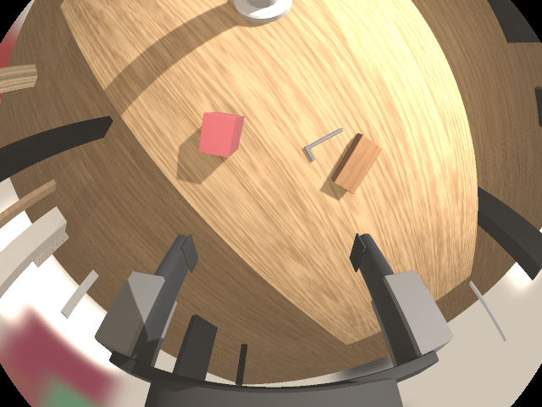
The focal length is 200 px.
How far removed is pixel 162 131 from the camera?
0.298 meters

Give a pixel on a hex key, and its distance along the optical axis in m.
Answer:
(319, 142), 0.293 m

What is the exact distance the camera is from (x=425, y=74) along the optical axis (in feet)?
0.722

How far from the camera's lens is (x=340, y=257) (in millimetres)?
402

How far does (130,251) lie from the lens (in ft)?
5.083

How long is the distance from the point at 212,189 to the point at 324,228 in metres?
0.226

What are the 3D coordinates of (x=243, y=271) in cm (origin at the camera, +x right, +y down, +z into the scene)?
(-22.6, 55.9, 153.0)

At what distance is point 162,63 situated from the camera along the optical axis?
0.241m

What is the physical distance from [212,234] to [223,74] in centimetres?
125.1

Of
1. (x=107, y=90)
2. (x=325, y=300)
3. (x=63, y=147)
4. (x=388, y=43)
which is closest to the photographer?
(x=388, y=43)

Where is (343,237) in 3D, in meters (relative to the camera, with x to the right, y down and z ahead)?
(0.148, 0.070, 0.379)

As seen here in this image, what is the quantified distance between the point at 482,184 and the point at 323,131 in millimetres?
2029

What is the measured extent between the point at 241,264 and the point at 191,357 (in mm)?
1282

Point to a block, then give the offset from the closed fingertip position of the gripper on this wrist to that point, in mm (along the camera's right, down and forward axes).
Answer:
(220,133), offset (-67, -120, 113)

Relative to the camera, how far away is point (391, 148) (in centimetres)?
29.2

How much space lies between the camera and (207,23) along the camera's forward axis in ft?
0.693

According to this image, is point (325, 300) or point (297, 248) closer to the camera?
point (297, 248)

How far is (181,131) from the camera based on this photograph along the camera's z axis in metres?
0.298
